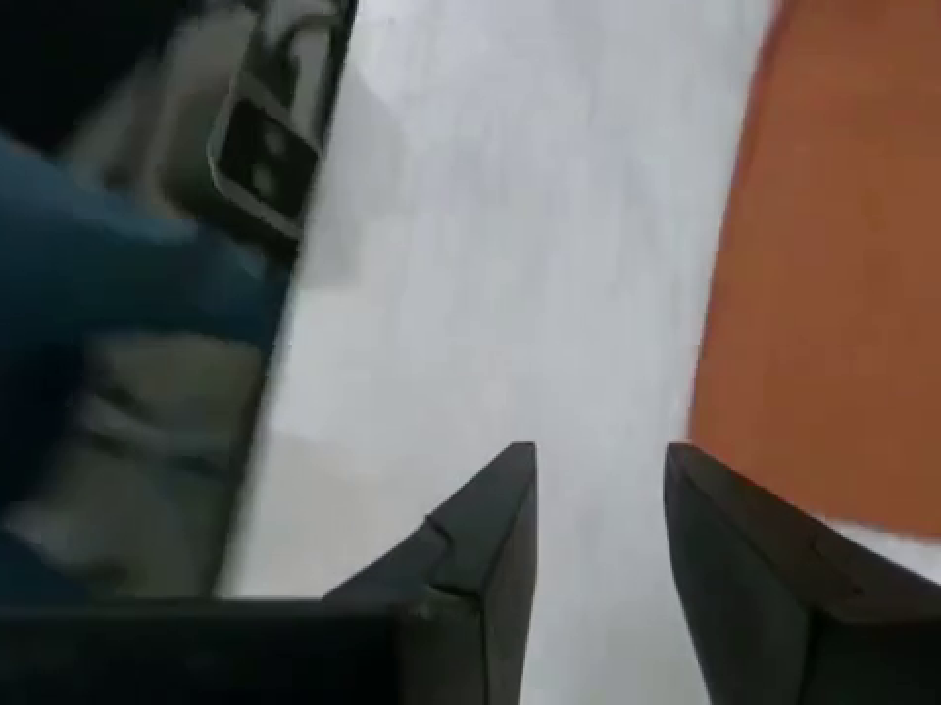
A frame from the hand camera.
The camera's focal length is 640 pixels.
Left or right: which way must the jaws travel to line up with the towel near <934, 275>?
right
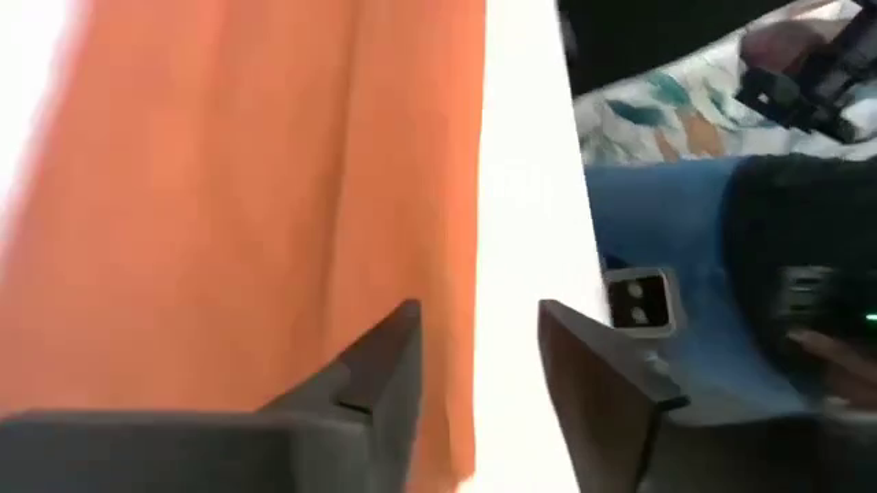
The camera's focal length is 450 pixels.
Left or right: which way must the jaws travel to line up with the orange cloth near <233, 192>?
left
